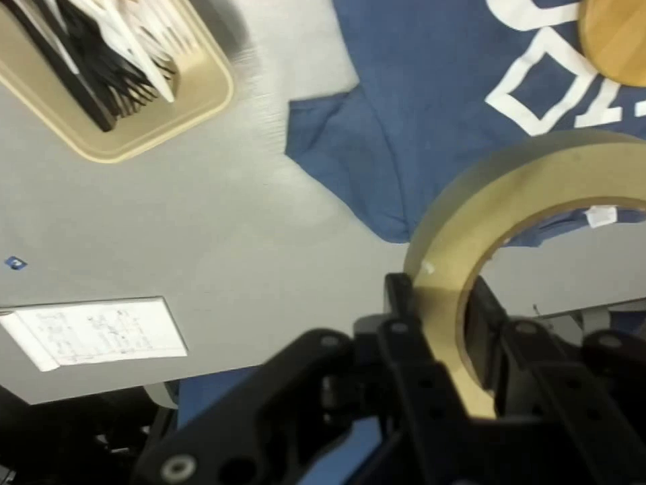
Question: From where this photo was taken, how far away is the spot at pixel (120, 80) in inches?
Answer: Around 15.4 inches.

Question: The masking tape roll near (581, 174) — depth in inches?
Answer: It's 5.3 inches away.

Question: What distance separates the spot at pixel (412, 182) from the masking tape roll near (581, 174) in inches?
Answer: I get 14.6 inches.

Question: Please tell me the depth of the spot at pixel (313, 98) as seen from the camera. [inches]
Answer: Maybe 17.1 inches.

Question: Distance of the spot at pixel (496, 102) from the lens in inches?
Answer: It's about 17.2 inches away.

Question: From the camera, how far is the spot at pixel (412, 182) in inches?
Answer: Maybe 19.8 inches.

